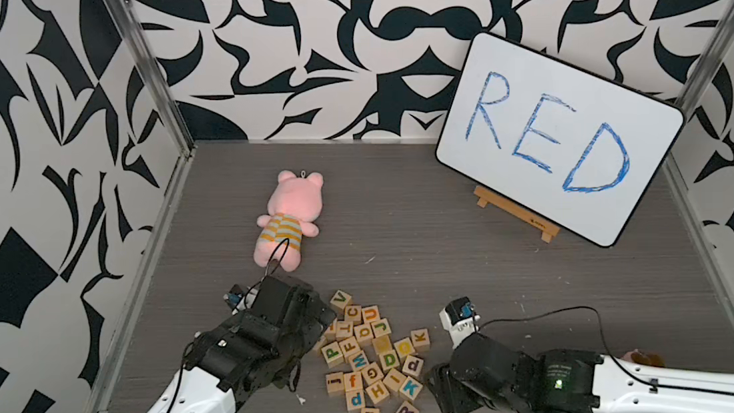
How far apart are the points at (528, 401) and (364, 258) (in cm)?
51.2
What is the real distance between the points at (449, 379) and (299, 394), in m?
0.31
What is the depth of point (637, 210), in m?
0.94
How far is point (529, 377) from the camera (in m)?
0.59
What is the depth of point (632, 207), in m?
0.94
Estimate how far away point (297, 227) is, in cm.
100.8
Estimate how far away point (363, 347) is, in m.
0.89
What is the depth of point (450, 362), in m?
0.61
